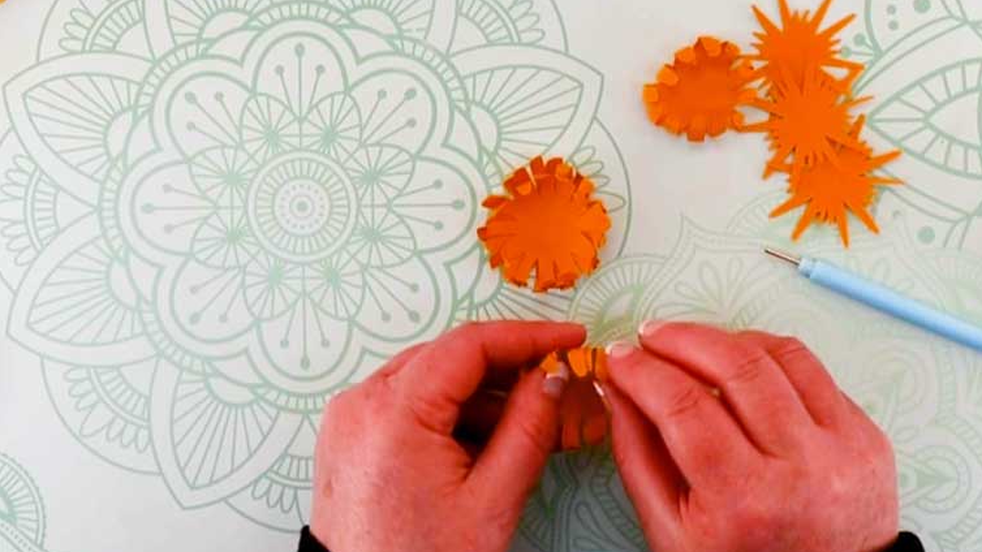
The blue quilling tool at (x=908, y=309) to the orange spiky paper flower piece at (x=836, y=188), how far? A rough figure will do.
Answer: About 5 cm.
Calculate the distance from the surface at (x=117, y=518) to the surface at (x=211, y=11). A rough figure will do.
Answer: About 21 cm.
Tell me the distance from the camera to the surface at (x=892, y=63). A rough figure will do.
Answer: About 57 cm.
If you stretched a string from the surface at (x=72, y=305) straight to the surface at (x=892, y=63), how long would it be? A rough figure will do.
Answer: About 34 cm.
